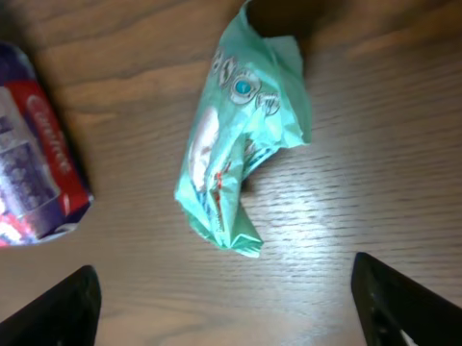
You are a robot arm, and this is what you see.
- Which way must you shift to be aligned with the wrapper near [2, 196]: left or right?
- left
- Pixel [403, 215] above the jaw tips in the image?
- yes
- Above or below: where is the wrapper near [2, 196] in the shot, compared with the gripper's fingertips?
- above
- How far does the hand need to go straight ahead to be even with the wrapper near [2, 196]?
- approx. 83 millimeters
